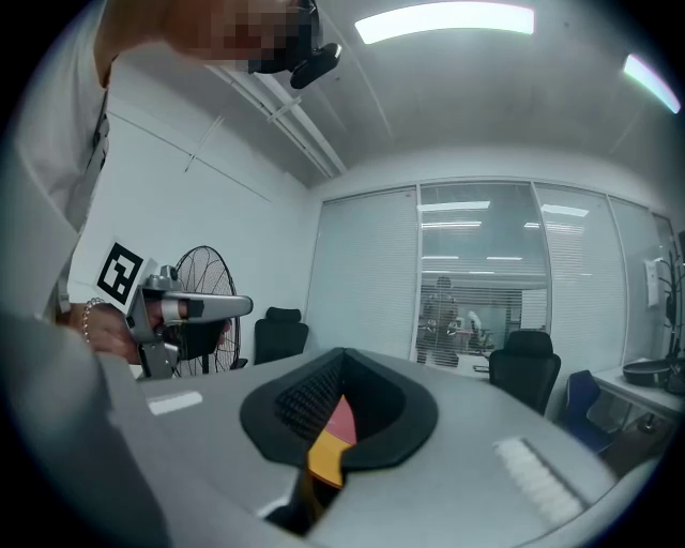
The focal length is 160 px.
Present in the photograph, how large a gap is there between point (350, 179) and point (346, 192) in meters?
0.183

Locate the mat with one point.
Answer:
(339, 420)

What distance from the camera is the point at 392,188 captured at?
147.2 cm

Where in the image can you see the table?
(417, 503)

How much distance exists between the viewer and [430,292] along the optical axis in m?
1.170

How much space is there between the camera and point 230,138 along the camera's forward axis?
1.138 m

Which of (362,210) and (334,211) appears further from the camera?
(334,211)

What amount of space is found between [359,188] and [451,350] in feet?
5.758

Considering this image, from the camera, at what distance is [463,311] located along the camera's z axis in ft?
3.376

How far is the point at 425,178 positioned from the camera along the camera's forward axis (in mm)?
1327

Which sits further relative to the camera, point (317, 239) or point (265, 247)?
point (317, 239)

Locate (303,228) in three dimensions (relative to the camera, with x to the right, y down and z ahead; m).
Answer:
(-0.502, -0.529, 1.933)

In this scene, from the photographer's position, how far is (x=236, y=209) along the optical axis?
1.288 m

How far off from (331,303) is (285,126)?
1813 mm

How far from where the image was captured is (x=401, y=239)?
135.5 cm

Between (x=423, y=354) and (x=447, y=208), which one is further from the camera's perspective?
(x=447, y=208)

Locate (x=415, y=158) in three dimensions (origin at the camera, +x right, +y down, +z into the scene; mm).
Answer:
(746, -1167, 1402)

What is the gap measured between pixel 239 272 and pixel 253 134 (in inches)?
60.29

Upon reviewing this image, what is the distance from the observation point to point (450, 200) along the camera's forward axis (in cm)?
120.5
